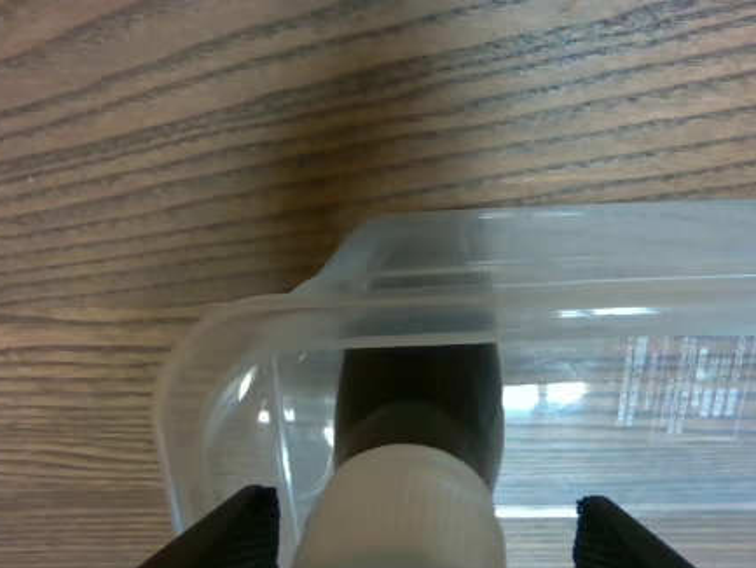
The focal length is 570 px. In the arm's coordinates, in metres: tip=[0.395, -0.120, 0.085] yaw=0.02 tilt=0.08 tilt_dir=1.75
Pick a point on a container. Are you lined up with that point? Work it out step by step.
Container: pixel (734, 338)
Spot straight below the gripper: (426, 320)
Gap right in the image ≈ 0.099 m
Gap up in the image ≈ -0.005 m
Image right, in the arm's axes = (cos(yaw), sin(yaw)) = (cos(0.02), sin(0.02)) = (1.000, 0.020)
Image up, in the arm's axes = (-sin(yaw), cos(yaw)) = (-0.020, 1.000)
Move = gap right * image right + gap up * image up = 0.099 * (1.000, 0.020) + (-0.005) * (-0.020, 1.000) = (0.099, -0.003) m
Goal = tip + move = (0.395, -0.120) + (0.099, -0.003) = (0.494, -0.123) m
Distance to move = sqrt(0.099^2 + (-0.003)^2) = 0.099 m
Lined up (within 0.02 m)? 0.099 >= 0.02, so no
